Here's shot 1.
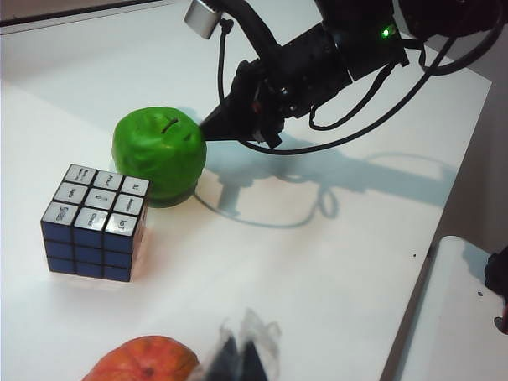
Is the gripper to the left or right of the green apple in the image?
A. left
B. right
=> B
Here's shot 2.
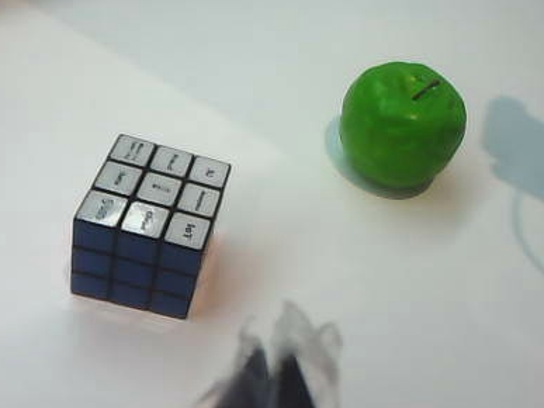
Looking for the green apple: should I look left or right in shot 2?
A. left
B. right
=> B
